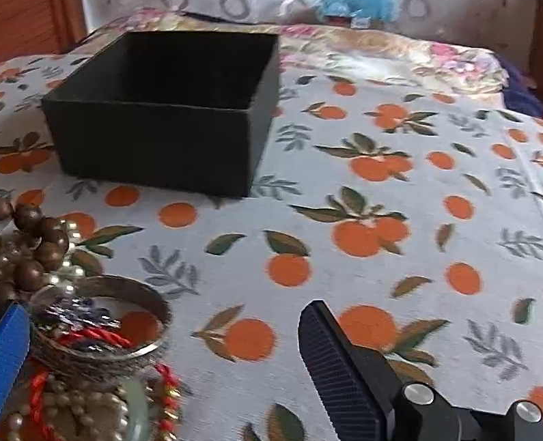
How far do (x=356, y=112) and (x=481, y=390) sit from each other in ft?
0.748

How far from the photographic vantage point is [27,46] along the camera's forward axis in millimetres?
1063

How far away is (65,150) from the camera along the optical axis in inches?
9.25

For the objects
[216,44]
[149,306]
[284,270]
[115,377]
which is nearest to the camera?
[115,377]

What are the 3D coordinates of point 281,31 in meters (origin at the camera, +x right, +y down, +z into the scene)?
(0.059, -0.625, 1.317)

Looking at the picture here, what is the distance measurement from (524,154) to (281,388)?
10.54 inches

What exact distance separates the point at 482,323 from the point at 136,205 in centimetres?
19.7

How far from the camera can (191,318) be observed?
18.0 centimetres

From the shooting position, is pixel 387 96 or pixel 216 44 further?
pixel 387 96

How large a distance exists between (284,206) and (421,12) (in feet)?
6.610

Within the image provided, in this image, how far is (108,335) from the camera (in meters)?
0.140

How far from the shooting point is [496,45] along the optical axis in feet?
5.937

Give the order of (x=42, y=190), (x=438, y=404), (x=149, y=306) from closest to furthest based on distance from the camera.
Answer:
(x=438, y=404), (x=149, y=306), (x=42, y=190)

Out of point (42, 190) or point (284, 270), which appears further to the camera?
point (42, 190)

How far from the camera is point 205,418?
14.7 cm

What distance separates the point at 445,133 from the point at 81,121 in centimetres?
26.2

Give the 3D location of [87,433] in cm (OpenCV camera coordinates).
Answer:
(-6.4, 8.3, 13.3)

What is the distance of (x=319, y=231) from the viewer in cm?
22.4

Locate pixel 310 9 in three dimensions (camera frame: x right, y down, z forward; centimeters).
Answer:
(24.6, -104.8, 194.8)

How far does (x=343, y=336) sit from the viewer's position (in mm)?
103

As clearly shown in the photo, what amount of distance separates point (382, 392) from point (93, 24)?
2564 mm

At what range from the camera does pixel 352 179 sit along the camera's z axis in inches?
10.12
